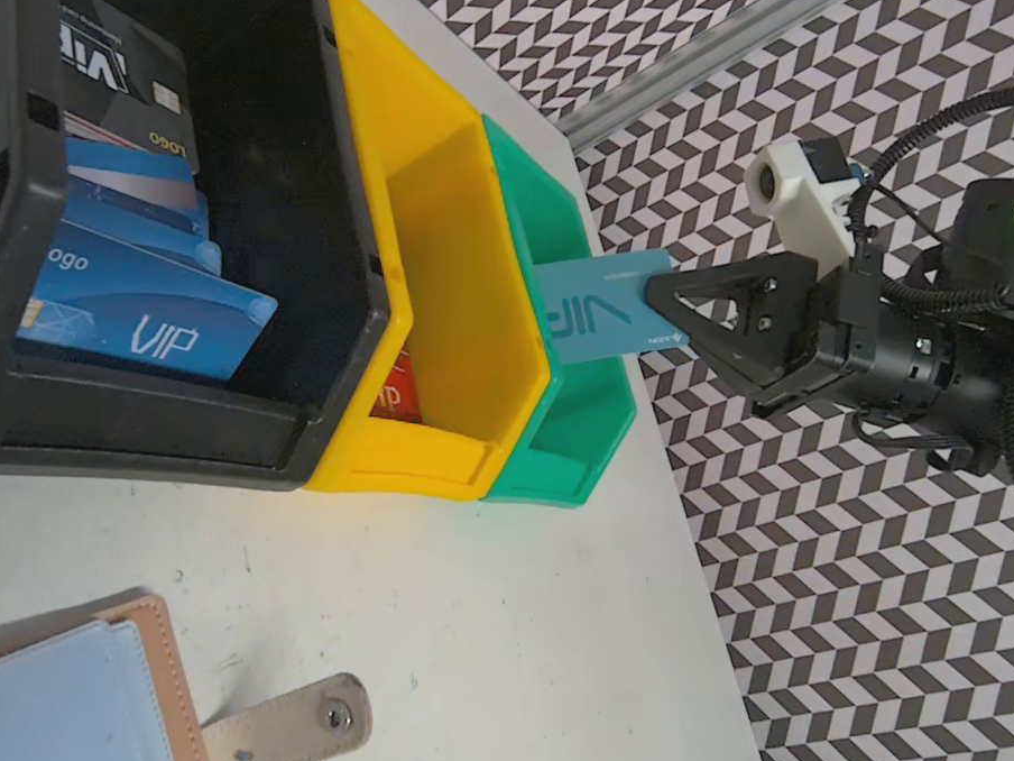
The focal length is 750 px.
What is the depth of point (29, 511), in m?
0.210
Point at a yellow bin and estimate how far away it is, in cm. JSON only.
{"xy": [463, 322], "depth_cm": 37.3}
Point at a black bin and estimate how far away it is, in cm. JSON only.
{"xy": [157, 425], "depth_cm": 21.1}
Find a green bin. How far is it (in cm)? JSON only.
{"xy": [583, 416], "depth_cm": 46.7}
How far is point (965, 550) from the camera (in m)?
0.703
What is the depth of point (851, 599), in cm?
75.0
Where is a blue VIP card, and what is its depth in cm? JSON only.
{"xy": [598, 318], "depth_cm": 41.7}
